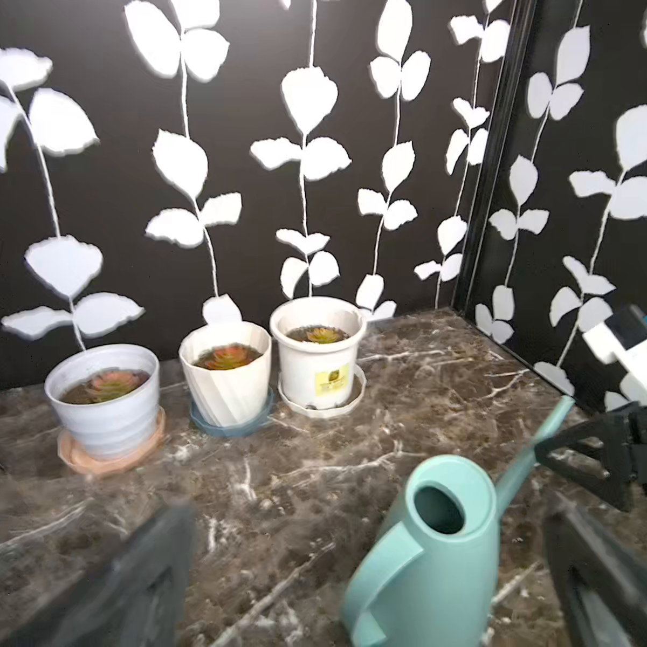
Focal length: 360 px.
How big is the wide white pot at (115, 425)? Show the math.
True size ≈ 16.1 cm
Edge pixels: (88, 350), (137, 447)
Apparent size = sqrt((137 - 88)^2 + (447 - 350)^2) = 109 px
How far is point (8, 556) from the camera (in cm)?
42.7
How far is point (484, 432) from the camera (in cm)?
65.1
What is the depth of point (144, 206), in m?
0.63
